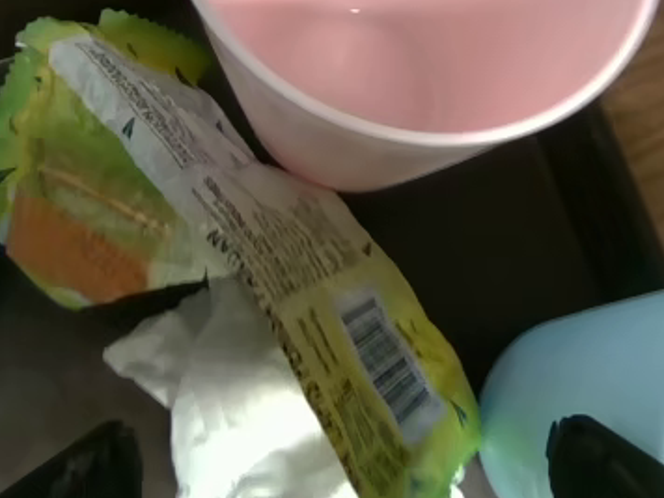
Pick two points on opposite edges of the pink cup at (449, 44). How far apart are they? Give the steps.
Actual size ~ 6.2 cm
Opposite edges: (213, 44), (636, 44)
Size in pixels = 636 - 213 = 423 px
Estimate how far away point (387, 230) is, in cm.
16.9
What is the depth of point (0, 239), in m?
0.139
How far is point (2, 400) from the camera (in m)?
0.150
